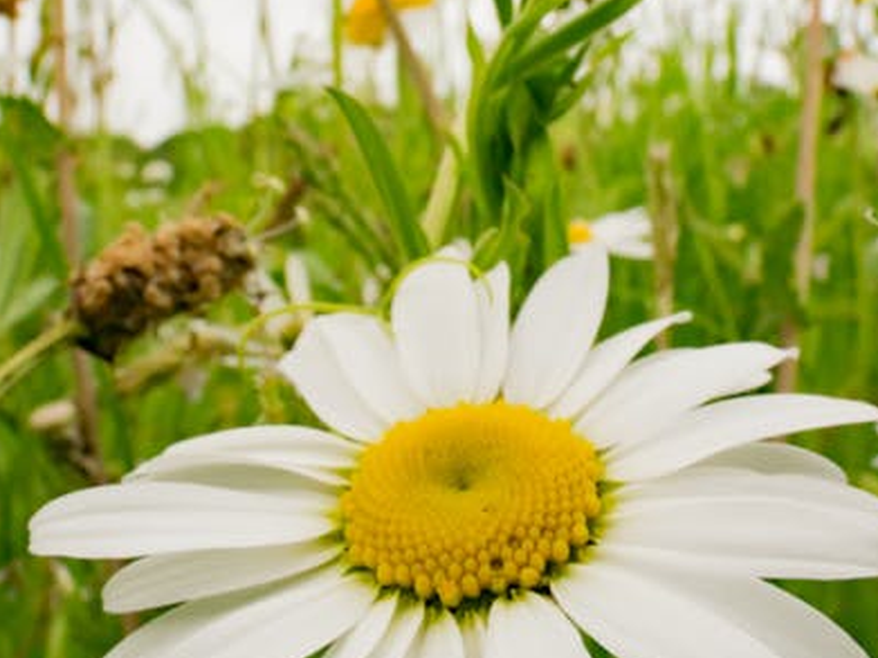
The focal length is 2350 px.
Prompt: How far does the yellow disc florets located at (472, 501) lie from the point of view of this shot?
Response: Roughly 149 mm from the viewpoint.

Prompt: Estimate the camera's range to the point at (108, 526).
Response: 146 mm from the camera.

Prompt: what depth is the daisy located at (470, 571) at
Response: About 147 mm from the camera.

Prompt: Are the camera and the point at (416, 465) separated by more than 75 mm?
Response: Yes

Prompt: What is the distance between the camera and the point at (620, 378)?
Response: It's 163 mm away.

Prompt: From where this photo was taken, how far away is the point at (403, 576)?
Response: About 149 mm from the camera.

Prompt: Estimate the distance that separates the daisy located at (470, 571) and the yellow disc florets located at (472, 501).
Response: Best guess: 4 mm.

